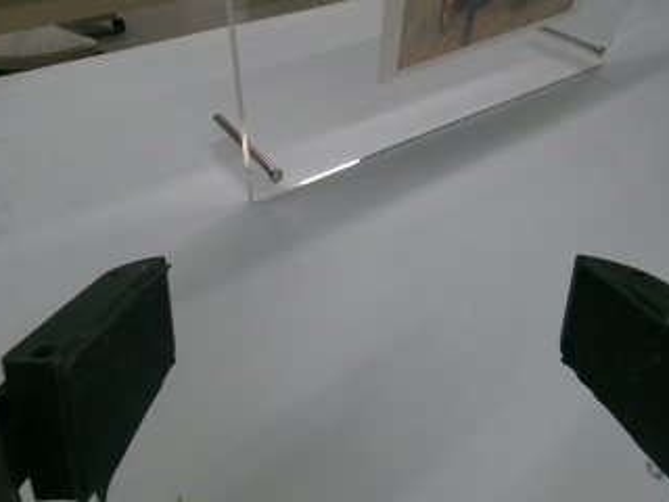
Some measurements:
how far is it the spot at pixel 109,237 to the spot at pixel 548,379
In centimeters, please. Round it. Answer in a sentence.
Taking depth into account, the spot at pixel 109,237 and the spot at pixel 548,379 are 21 cm apart.
How far is the spot at pixel 109,237 from where the picture was taken? In centimeters, please. Round it. Answer in a sentence.
The depth of the spot at pixel 109,237 is 22 cm.
Depth reading at the spot at pixel 563,402? In centimeters, please. Round it. Answer in a sentence.
The picture puts the spot at pixel 563,402 at a depth of 17 cm.
Is the spot at pixel 548,379 set back farther from the camera than the spot at pixel 500,197? Yes or no?
no
What is the distance between the camera and the spot at pixel 653,467? In centimeters, please. Round it. Answer in a sentence.
The spot at pixel 653,467 is at a depth of 16 cm.
